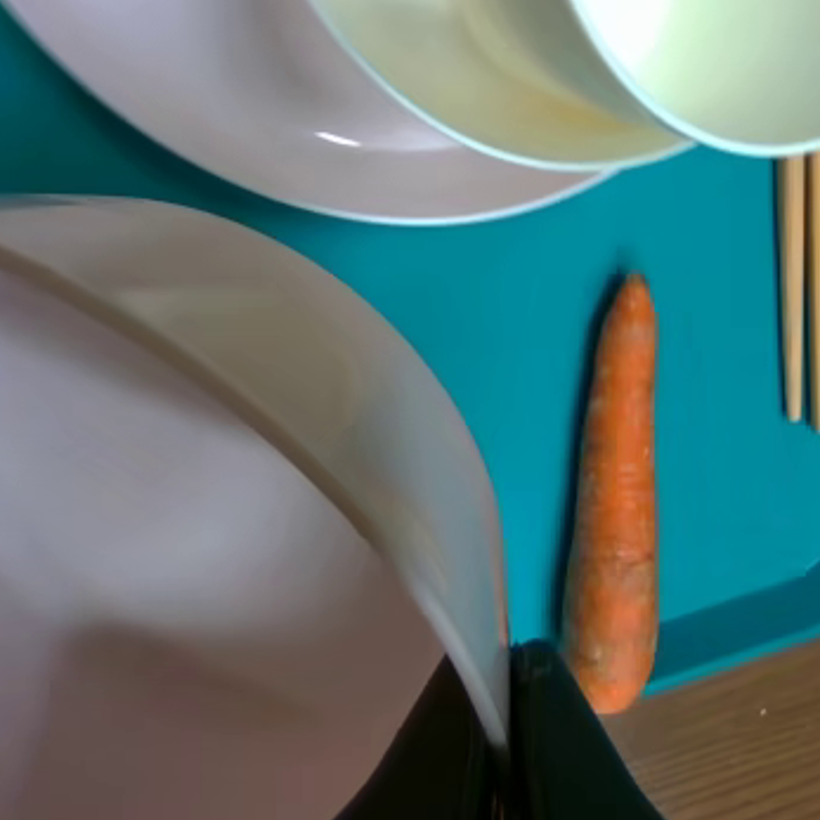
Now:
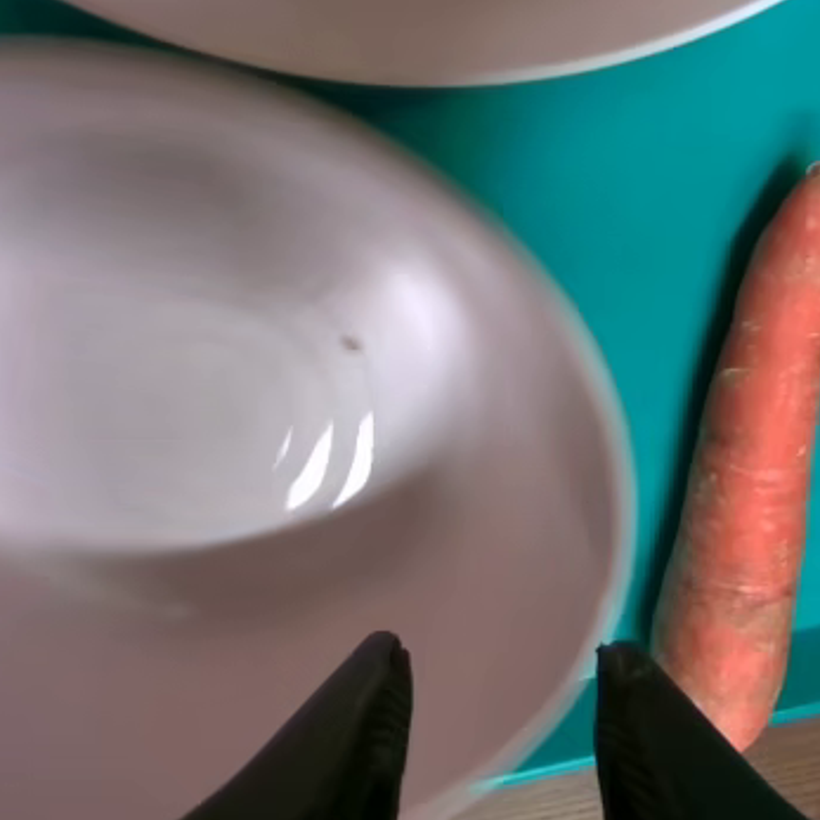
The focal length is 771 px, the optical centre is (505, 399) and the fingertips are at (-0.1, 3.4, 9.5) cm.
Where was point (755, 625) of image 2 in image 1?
[631, 580]
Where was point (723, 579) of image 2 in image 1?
[606, 548]
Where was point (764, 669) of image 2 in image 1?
[641, 617]
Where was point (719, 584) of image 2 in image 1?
[604, 553]
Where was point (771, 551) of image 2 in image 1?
[635, 524]
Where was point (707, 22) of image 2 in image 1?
[549, 196]
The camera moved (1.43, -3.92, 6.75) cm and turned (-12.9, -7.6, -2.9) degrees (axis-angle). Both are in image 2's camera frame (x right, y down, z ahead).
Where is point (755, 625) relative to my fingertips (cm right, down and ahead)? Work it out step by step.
Match in image 1: (631, 580)
Lens distortion: small
Without the rotation = (631, 580) rotated by (12.9, 7.6, 2.9) degrees = (729, 414)
Parallax in y = 414 - 625 = -211 px
Pixels from centre = 414 - 399 = 15 px
Depth = (focal length × move down - pixels from centre × move ahead) / parallax = (771 × (-3.92) - 15 × 6.75) / (-211) = (-3022.32 - 101.25) / (-211) = -3123.57 / (-211) = 14.8 cm
Right of the camera = (x - centre x) × depth / focal length = (755 - 505) × 14.8 / 771 = 4.8 cm
Down from the camera = (y - centre y) × depth / focal length = (625 - 399) × 14.8 / 771 = 4.3 cm
From the fingertips = (right, down, depth) - fingertips = (4.8, 4.3, 14.8) - (-0.1, 3.4, 9.5) = (4.9, 0.9, 5.3) cm
If I closed now, would that point be between the fingertips? no
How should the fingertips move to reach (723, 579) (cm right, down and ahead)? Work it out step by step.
Match in image 1: (606, 548)
Lens distortion: small
Without the rotation = (606, 548) rotated by (12.9, 7.6, 2.9) degrees = (707, 382)
Parallax in y = 382 - 579 = -197 px
Pixels from centre = 382 - 399 = -17 px
Depth = (focal length × move down - pixels from centre × move ahead) / parallax = (771 × (-3.92) - (-17) × 6.75) / (-197) = (-3022.32 - (-114.75)) / (-197) = -2907.57 / (-197) = 14.8 cm
Right of the camera = (x - centre x) × depth / focal length = (723 - 505) × 14.8 / 771 = 4.2 cm
Down from the camera = (y - centre y) × depth / focal length = (579 - 399) × 14.8 / 771 = 3.5 cm
From the fingertips = (right, down, depth) - fingertips = (4.2, 3.5, 14.8) - (-0.1, 3.4, 9.5) = (4.3, 0.1, 5.3) cm
If I closed now, would that point be between the fingertips? no
